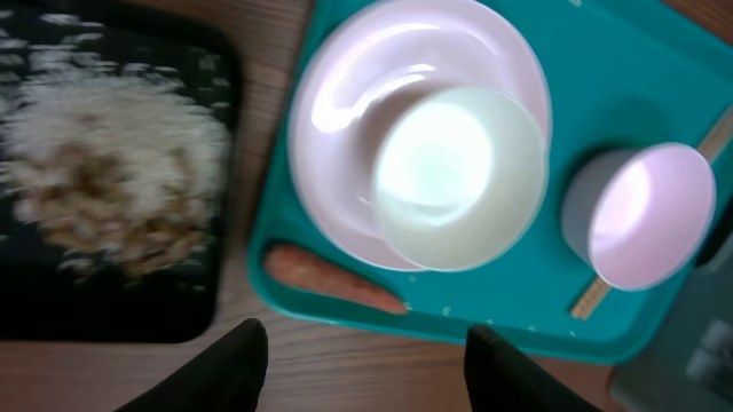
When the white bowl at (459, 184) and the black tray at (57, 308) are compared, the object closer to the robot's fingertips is the white bowl.
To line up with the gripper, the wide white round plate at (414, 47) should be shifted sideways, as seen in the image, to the left.
